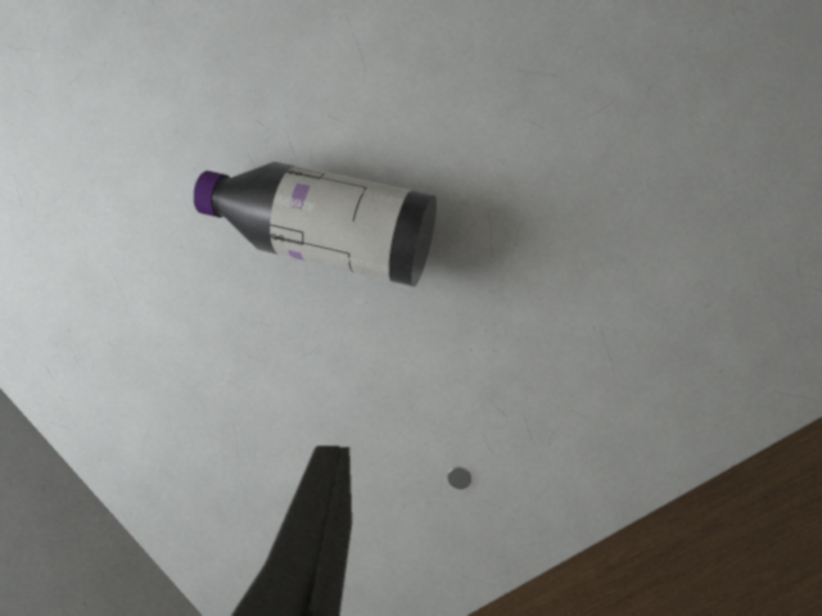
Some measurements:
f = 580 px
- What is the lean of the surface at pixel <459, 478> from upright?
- 90 degrees.
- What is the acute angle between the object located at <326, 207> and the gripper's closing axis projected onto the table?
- 11 degrees.
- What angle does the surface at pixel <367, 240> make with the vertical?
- 86 degrees.
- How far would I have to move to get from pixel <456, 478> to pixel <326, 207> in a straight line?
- 22.6 centimeters.
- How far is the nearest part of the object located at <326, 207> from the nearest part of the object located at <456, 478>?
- 14.9 centimeters.
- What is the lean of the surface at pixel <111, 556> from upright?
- 0 degrees.
